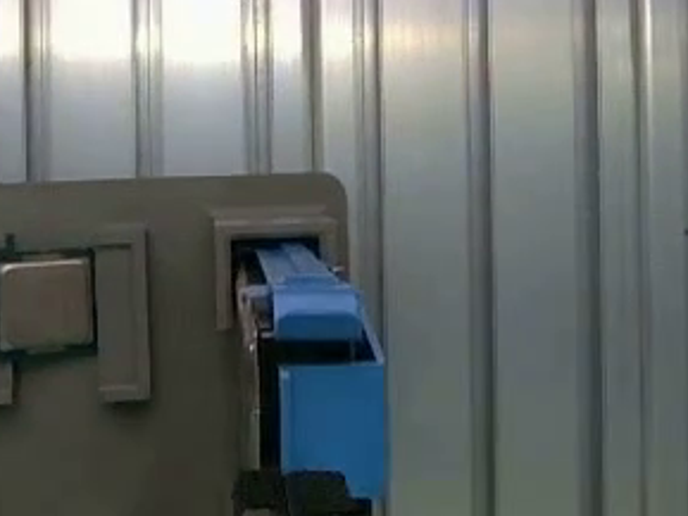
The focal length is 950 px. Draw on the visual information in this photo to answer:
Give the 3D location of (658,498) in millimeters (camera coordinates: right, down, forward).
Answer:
(114, 87, 374)

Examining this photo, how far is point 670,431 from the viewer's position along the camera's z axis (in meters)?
0.372

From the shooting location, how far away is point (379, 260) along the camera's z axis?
0.352 meters

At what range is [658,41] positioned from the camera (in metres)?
0.357

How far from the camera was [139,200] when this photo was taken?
0.327 metres

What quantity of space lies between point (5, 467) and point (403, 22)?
213 millimetres

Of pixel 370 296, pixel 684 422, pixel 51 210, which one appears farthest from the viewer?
pixel 684 422

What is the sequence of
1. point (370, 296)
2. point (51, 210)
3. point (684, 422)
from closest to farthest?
point (51, 210), point (370, 296), point (684, 422)

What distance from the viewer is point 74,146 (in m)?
0.331

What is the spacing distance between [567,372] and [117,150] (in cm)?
18.3

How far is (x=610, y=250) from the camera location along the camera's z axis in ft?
1.191

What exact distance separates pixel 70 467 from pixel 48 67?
14.2cm

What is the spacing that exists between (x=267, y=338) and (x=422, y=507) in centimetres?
19.4

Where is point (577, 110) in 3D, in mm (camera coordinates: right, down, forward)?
(85, -55, 358)

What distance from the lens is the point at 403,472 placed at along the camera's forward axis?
0.360 meters

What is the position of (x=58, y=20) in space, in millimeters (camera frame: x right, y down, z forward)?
(-103, -85, 325)

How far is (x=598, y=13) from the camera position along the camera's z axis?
0.353 metres

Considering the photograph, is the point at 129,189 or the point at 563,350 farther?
the point at 563,350

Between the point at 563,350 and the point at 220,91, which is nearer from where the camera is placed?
the point at 220,91

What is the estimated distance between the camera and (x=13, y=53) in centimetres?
32.4

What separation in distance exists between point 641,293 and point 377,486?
0.206 meters

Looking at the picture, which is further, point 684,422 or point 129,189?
point 684,422

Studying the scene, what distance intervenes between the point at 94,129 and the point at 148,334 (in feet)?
0.249
